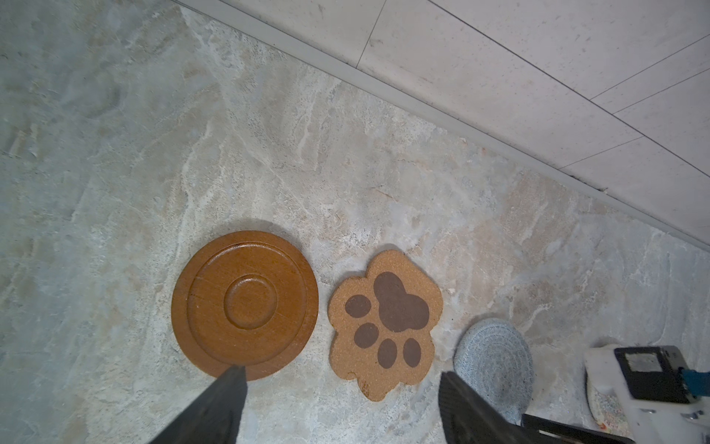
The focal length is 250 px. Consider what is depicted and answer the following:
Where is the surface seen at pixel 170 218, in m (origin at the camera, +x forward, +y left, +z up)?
(0.197, 0.139, 0.010)

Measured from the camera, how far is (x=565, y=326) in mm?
315

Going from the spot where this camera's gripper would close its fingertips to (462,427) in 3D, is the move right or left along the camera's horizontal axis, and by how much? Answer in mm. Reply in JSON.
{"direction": "right", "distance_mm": 36}

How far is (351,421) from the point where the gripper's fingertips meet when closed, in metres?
0.165

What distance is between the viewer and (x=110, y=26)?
0.655ft

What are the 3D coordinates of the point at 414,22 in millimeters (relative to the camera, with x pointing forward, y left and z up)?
(231, -64, 183)

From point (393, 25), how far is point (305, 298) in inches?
9.95

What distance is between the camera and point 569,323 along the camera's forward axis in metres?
0.317

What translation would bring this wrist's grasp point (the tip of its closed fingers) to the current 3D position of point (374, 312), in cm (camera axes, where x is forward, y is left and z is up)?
(13.8, -2.7, -2.0)

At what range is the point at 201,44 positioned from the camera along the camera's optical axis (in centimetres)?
21.9

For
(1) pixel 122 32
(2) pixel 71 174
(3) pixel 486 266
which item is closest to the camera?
(2) pixel 71 174

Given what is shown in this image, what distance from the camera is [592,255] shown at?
348mm

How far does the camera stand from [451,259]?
0.274 meters

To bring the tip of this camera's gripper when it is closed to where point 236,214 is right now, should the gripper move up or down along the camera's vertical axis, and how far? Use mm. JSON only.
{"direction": "up", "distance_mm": 65}

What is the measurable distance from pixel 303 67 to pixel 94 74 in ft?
0.547

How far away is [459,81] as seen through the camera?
27.8cm

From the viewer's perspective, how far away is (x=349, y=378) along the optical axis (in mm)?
221

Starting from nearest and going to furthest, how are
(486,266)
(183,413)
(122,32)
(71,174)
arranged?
(183,413) → (71,174) → (122,32) → (486,266)

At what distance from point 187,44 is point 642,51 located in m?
0.397

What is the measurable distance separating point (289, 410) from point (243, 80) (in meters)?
0.273

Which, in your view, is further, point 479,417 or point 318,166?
point 318,166

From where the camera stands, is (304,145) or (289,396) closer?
(289,396)

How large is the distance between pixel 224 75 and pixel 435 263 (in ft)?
0.873

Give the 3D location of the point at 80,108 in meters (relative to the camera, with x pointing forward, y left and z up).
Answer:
(0.187, 0.201, 0.088)

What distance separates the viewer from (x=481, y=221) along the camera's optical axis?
0.961 ft

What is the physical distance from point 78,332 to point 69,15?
8.87 inches

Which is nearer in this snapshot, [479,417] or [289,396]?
[479,417]
